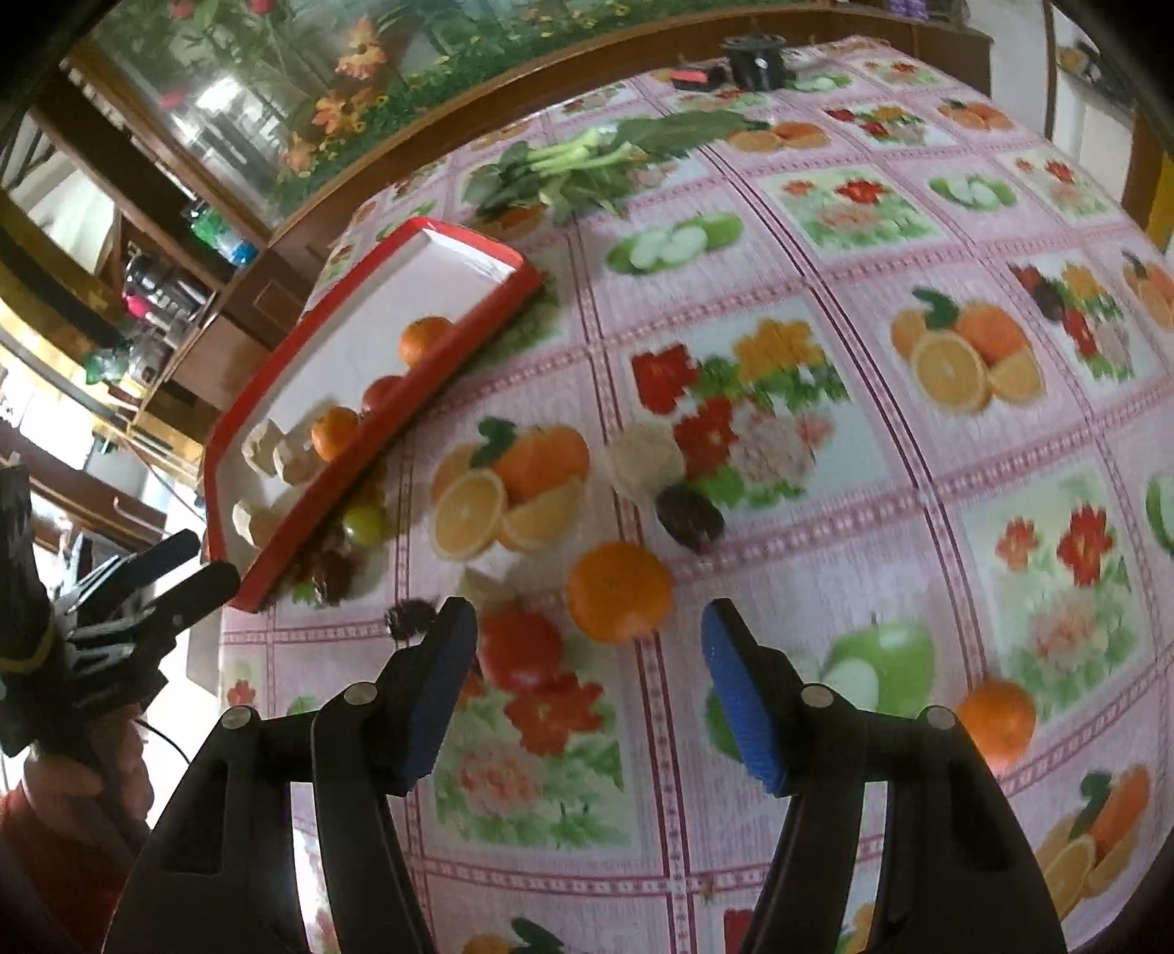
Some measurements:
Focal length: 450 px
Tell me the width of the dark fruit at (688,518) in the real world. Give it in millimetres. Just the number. 19
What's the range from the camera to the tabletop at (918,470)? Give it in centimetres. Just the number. 14.1
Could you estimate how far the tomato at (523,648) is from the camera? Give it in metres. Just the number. 0.151
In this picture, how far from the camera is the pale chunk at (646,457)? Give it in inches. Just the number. 6.5
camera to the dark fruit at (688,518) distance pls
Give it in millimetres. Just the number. 158
